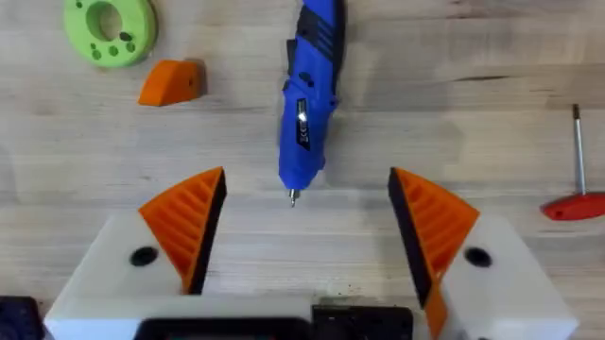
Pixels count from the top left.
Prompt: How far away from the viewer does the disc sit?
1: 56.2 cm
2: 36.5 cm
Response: 2

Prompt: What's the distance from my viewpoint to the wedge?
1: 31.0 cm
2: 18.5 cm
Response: 1

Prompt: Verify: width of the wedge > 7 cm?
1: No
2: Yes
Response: 1

